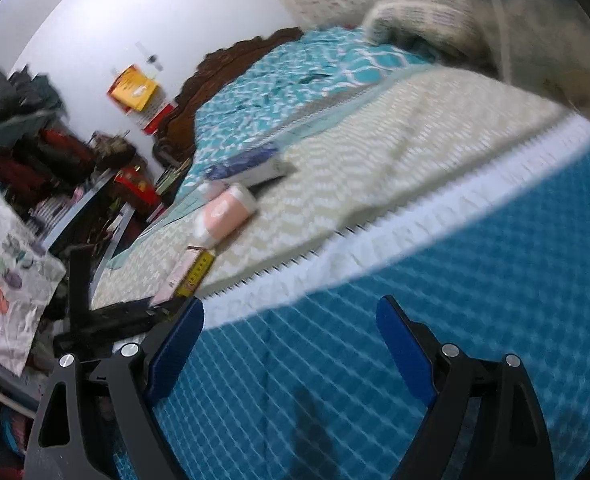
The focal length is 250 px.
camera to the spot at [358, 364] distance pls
Roughly 13.1 cm.

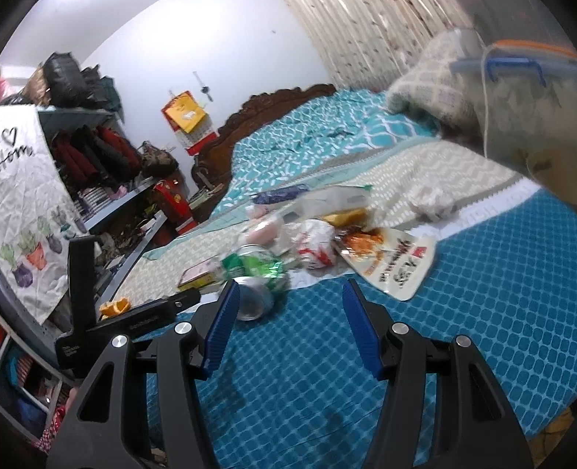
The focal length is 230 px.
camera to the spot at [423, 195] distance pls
Roughly 24.5 cm.

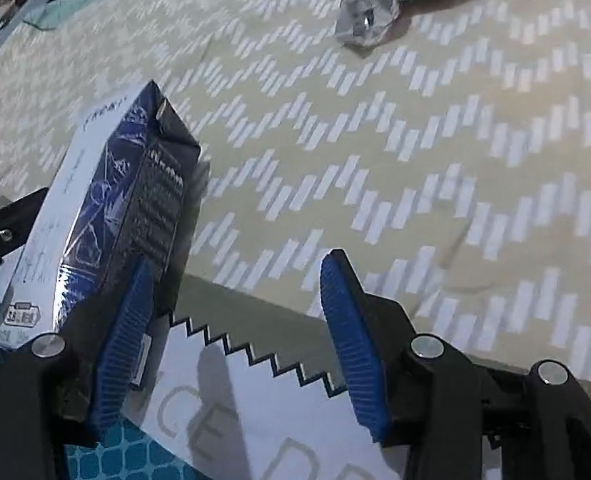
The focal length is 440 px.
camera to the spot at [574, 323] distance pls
Roughly 10.4 cm.

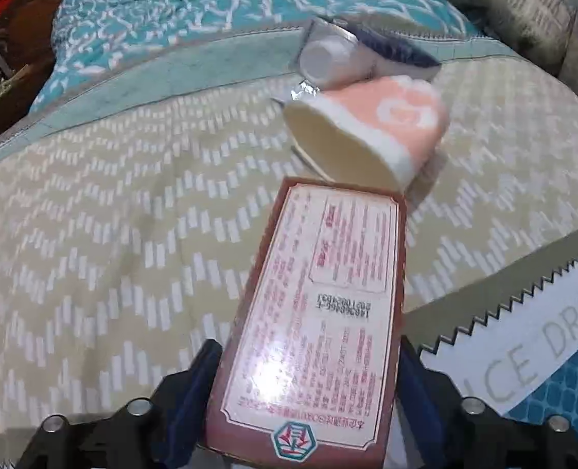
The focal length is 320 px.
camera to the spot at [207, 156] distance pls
Roughly 20.7 cm.

